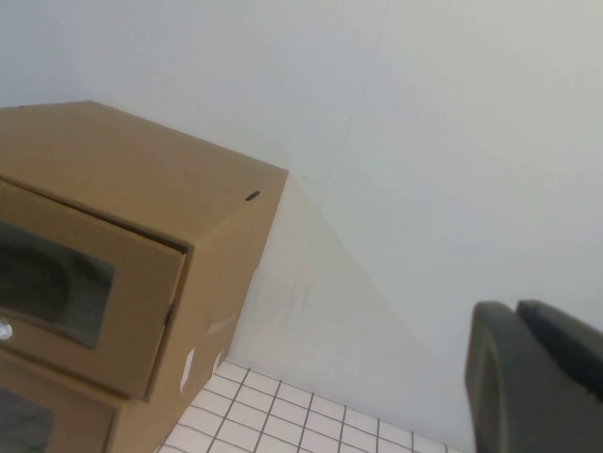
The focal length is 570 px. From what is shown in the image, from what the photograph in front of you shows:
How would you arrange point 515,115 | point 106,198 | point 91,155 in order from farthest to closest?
1. point 515,115
2. point 91,155
3. point 106,198

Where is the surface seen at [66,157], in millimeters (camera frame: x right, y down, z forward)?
(-202, -67, 509)

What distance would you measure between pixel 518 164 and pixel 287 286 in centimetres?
32.7

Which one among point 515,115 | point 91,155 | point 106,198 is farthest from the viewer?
point 515,115

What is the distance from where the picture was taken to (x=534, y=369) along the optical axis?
0.082 m

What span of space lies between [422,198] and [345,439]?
0.317 m

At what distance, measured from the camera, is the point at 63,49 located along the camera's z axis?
74.4 centimetres

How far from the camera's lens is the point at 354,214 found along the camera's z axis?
72.7 cm

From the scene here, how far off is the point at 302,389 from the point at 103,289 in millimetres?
446

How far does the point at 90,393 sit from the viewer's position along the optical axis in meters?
0.447

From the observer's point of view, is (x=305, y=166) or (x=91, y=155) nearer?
(x=91, y=155)

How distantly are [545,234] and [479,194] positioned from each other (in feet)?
0.302

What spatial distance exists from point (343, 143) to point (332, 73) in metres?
0.085

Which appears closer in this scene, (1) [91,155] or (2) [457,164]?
(1) [91,155]

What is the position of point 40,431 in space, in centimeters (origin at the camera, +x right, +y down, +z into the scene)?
(-20.7, 16.3, 47.1)

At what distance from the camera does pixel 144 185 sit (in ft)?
1.649

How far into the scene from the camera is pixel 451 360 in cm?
75.4

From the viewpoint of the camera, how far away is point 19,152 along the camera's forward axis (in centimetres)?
48.4

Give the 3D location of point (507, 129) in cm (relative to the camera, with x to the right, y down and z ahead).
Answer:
(24.8, -12.0, 66.6)

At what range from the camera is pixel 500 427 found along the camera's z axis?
6.3cm

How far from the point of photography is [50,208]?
420mm

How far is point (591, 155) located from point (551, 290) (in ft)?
0.552
